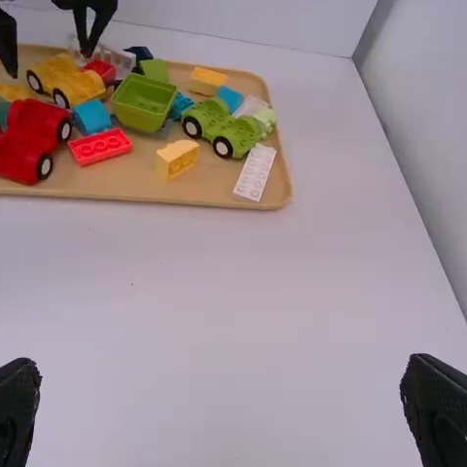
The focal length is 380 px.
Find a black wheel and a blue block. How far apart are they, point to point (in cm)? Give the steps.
Black wheel: pixel (193, 128), depth ≈ 47.4 cm
Blue block: pixel (233, 97), depth ≈ 51.1 cm
Offset in the image plane ≈ 7.4 cm
Depth offset = 51.1 − 47.4 = 3.7 cm
Distance = √(offset in the image plane² + depth offset²) = √(7.4² + 3.7²) = 8.3 cm
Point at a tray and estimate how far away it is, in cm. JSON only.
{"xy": [121, 179], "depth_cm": 42.2}
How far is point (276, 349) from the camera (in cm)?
34.4
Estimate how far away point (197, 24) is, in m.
0.64
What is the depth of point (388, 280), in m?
0.41
